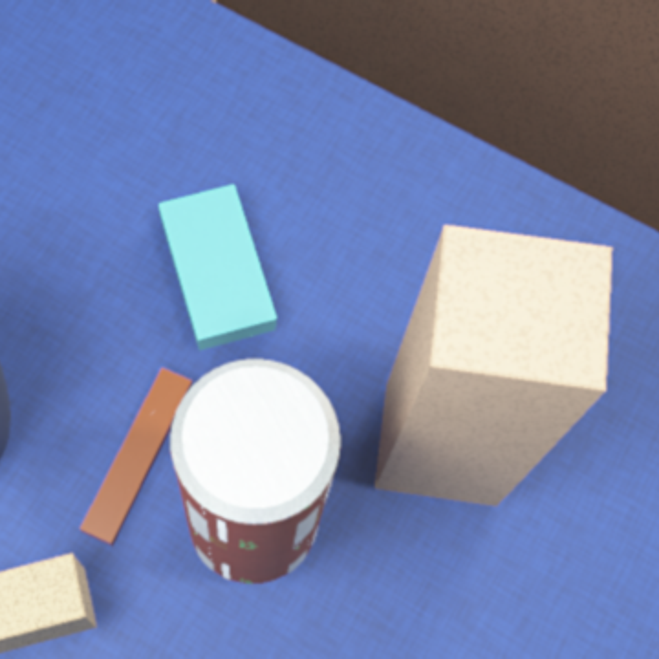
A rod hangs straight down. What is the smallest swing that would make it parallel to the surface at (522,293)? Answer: Approx. 90 deg.
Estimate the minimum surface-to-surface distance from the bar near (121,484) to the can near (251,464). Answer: Approx. 22 millimetres.
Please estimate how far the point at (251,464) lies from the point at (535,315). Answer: Approx. 97 millimetres.
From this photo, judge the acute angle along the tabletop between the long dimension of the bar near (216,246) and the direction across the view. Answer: Approx. 73 deg.
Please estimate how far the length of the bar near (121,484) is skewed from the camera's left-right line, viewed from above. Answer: Approx. 67 deg.
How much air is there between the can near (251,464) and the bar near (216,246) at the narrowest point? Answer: Approx. 52 millimetres.
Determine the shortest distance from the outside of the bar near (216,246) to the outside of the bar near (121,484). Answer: Approx. 16 millimetres.
